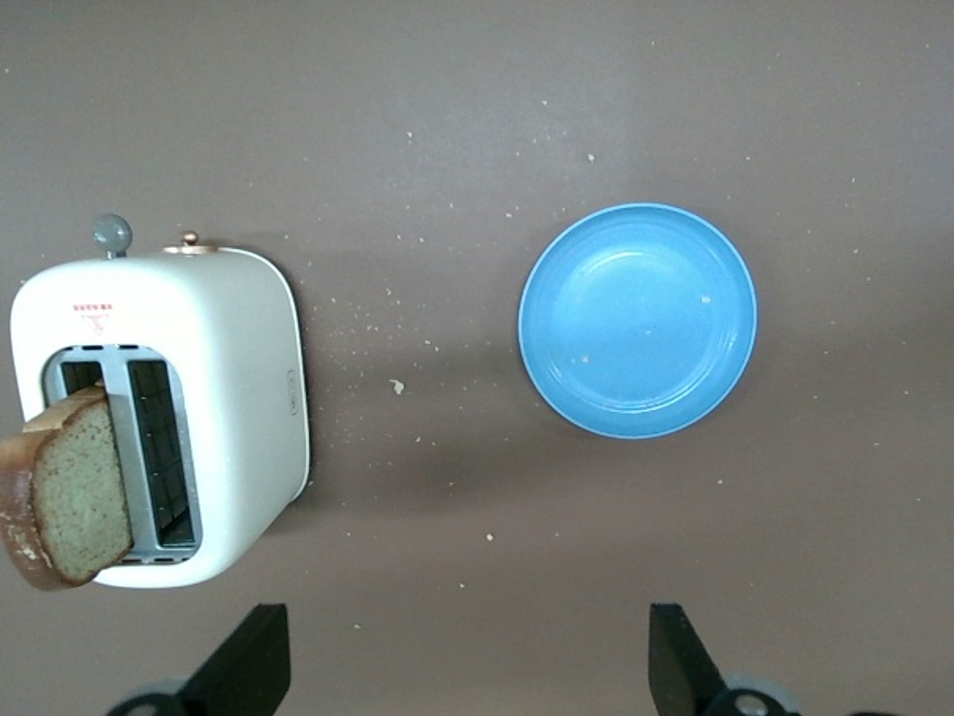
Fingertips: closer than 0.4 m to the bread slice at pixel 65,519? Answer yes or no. Yes
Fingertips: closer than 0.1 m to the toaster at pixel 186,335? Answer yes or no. No
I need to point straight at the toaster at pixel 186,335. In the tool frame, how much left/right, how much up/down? 0.188 m left; 0.074 m up
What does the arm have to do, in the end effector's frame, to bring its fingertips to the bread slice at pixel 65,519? 0.244 m left; 0.031 m down; 0.180 m forward
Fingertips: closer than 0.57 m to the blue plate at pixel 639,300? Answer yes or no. Yes
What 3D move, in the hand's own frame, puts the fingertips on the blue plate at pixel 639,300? 0.120 m right; 0.102 m up; 0.369 m forward
